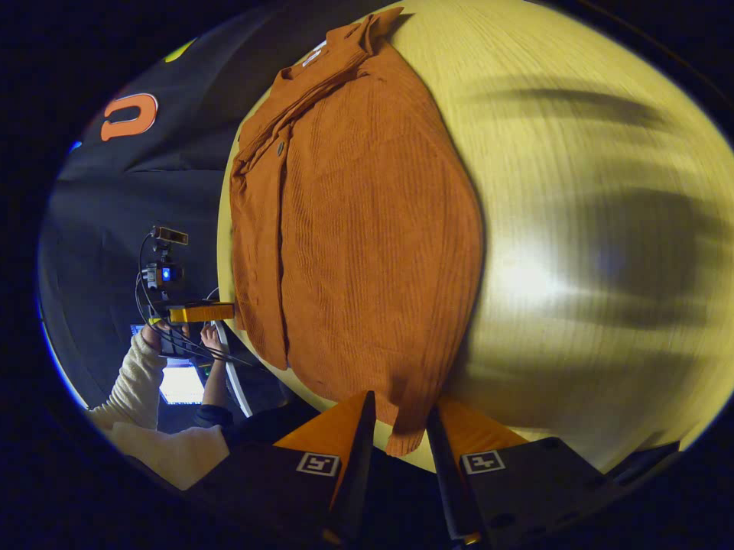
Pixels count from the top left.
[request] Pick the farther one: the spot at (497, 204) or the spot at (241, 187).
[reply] spot at (241, 187)
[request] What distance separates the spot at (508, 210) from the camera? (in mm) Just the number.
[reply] 100
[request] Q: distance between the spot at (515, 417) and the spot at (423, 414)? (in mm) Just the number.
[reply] 54
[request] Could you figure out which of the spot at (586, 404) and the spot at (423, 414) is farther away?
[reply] spot at (423, 414)
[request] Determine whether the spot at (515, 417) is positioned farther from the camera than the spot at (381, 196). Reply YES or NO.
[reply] NO
